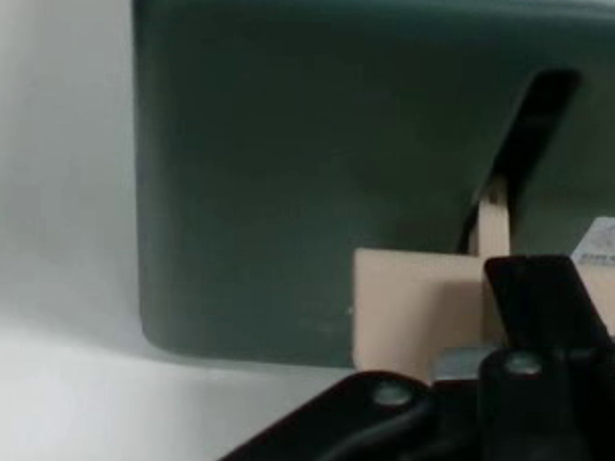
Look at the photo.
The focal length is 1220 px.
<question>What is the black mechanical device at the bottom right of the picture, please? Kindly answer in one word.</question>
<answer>Gripper</answer>
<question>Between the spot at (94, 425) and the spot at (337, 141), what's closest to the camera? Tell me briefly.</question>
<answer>The spot at (337, 141) is nearer.</answer>
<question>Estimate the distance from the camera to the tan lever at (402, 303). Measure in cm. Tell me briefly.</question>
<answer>The depth is 21.2cm.</answer>
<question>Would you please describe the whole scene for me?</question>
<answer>A large dark green object with rounded corners sits against a plain whitish surface. A pale tan piece sticks out of a slanted slot in it, beside a flat tan panel. Black mechanical parts reach in from the bottom of the view.</answer>
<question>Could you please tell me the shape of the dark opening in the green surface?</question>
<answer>It is a long, narrow slot with rounded corners at its upper end.</answer>
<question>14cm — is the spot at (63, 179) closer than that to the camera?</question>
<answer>No.</answer>
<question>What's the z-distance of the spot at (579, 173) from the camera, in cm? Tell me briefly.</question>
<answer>About 20.9cm from the camera.</answer>
